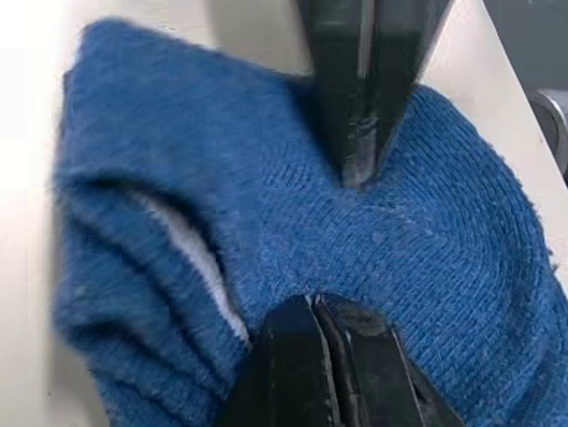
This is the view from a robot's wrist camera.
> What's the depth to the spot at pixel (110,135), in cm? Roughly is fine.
9 centimetres
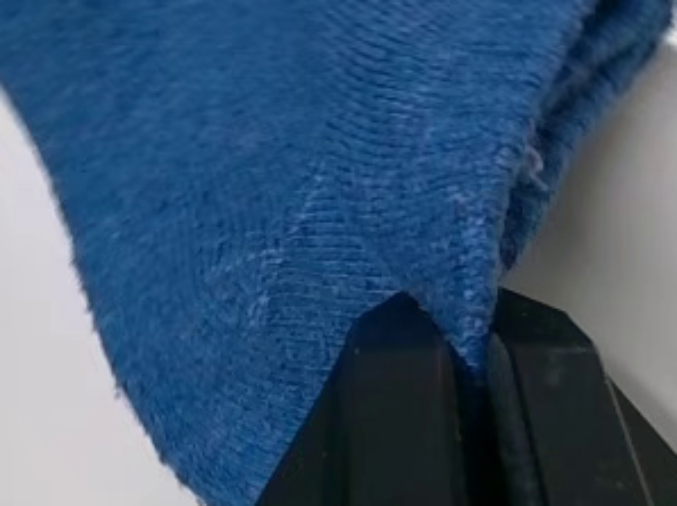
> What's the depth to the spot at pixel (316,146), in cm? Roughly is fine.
11 centimetres
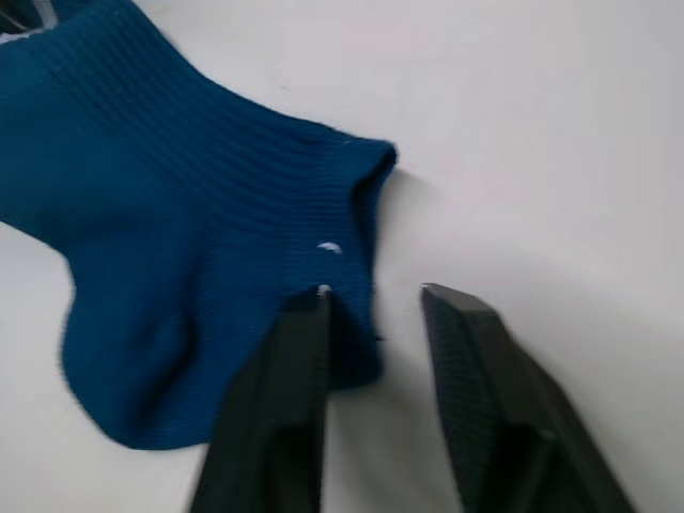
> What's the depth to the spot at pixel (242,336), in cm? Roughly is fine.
10 centimetres
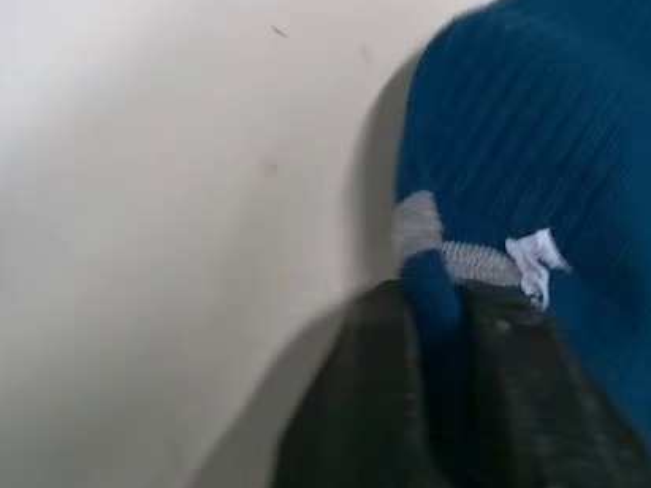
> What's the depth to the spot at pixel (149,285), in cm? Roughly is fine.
9 centimetres
